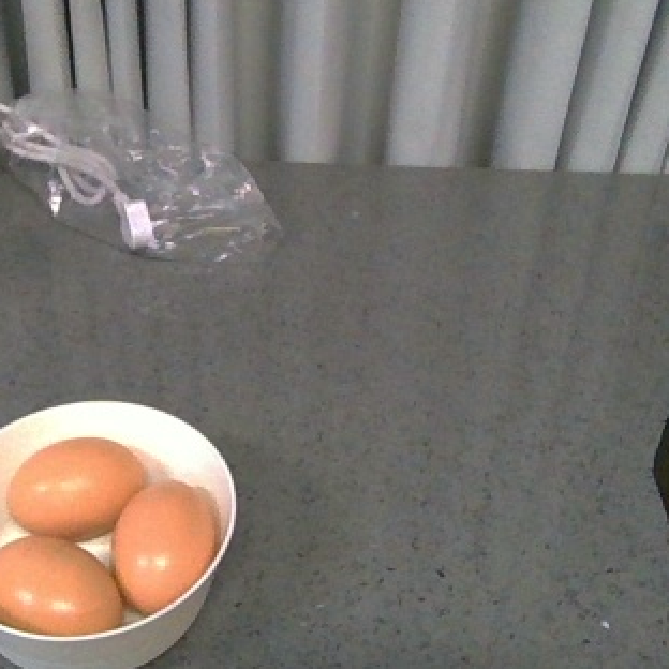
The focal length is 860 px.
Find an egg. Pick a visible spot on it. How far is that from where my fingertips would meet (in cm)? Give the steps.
Where the fingertips would meet: pixel (293, 429), depth ≈ 10.0 cm
Egg: pixel (166, 543), depth ≈ 32.9 cm
Ahead = object depth − fingertip depth = 32.9 − 10.0 = 22.9 cm
Right of the fingertips ≈ -3.1 cm
Down from the fingertips ≈ 9.6 cm
Distance = √(ahead² + right² + down²) = √(22.9² + (-3.1)² + 9.6²) = 25.0 cm
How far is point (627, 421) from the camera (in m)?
0.449
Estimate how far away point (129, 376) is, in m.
0.478
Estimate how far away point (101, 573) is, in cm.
32.4
